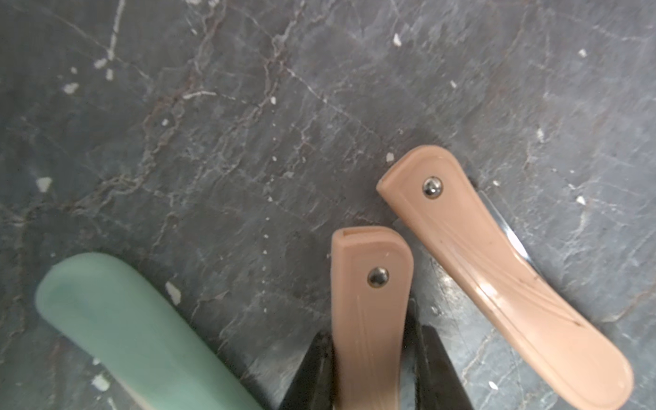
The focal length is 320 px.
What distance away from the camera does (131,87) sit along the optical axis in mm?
92

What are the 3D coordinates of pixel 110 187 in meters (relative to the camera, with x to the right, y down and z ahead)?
(-0.060, -0.005, 0.099)

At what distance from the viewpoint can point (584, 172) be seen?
0.278 feet

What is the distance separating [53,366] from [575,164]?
16.7 centimetres

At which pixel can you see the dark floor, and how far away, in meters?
(412, 48), 0.082 meters

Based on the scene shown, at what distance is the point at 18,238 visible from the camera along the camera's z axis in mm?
105

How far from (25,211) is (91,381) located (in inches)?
2.03

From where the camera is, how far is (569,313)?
0.285 ft

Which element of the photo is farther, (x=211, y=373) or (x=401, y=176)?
(x=211, y=373)

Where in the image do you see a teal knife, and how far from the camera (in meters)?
[143,343], 0.106 meters

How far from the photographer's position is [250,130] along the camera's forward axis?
91mm

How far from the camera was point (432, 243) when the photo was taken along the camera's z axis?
0.087 m

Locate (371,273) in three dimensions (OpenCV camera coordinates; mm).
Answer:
(12, 16, 81)

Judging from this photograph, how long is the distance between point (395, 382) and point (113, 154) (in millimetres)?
97

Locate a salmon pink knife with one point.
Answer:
[360,253]

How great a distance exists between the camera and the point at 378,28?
81 millimetres

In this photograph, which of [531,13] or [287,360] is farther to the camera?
[287,360]

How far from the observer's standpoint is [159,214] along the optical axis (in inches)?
3.92

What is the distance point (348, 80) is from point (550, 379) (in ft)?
0.329
